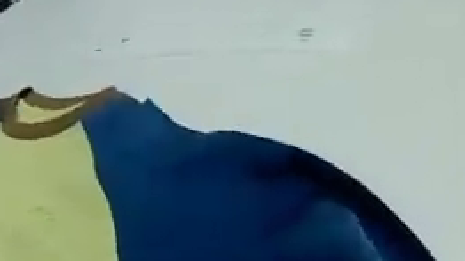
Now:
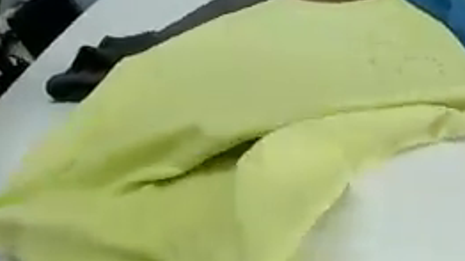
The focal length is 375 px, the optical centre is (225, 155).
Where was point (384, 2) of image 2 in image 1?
[68, 140]
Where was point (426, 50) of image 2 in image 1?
[70, 217]
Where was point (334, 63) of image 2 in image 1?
out of view
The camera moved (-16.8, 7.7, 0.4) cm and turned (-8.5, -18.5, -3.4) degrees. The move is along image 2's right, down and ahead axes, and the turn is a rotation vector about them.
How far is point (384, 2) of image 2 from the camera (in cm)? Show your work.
In image 1: (68, 140)
Lens distortion: too large to triangulate
Depth by eye ≈ 29.1 cm
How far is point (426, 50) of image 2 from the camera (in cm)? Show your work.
In image 1: (70, 217)
Lens distortion: too large to triangulate
Depth by eye ≈ 23.5 cm
